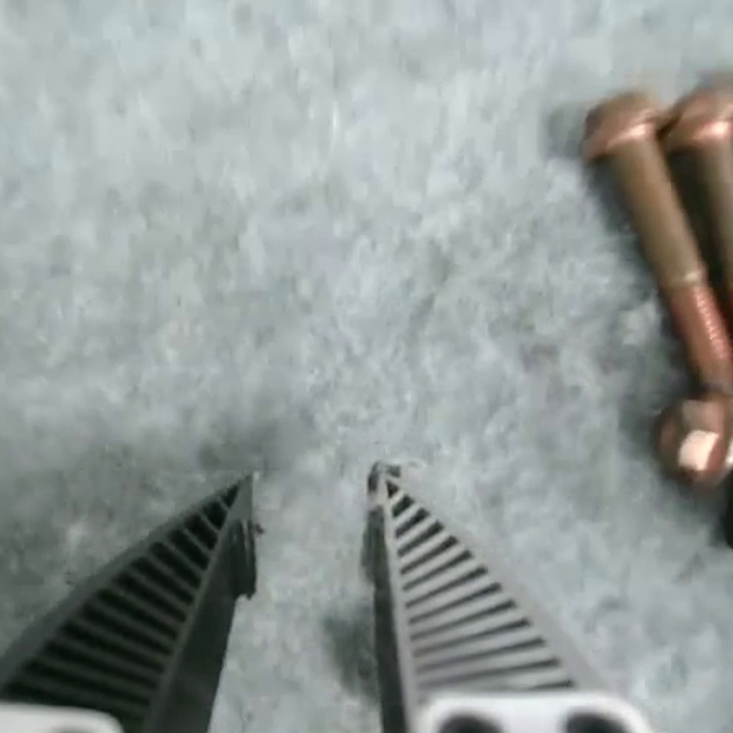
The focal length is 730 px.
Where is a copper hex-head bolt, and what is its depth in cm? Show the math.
Position in the image: (622, 126)
Endpoints: (614, 97), (687, 356)
Size in the image = √((687 - 614)² + (356 - 97)²) = 269 px
True size ≈ 6.2 cm
Depth = focal length × true size / size in the image = 730 × 6.2 / 269 = 16.8 cm
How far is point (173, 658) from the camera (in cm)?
8.9
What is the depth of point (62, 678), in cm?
8.8
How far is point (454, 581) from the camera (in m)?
0.098
